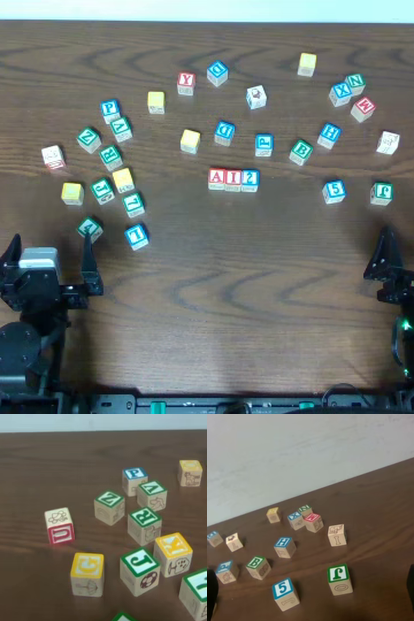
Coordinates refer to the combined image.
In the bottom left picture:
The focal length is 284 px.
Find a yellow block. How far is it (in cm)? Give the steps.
Location: (88, 573)
Endpoints: (87, 553), (87, 596)
Size in pixels = 596 - 553 = 43 px
Real size ≈ 4.1 cm
Distance = focal length × real size / size in pixels = 284 × 4.1 / 43 = 27.1 cm
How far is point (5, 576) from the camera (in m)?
0.31
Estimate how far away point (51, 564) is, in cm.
31.8
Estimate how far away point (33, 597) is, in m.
0.28
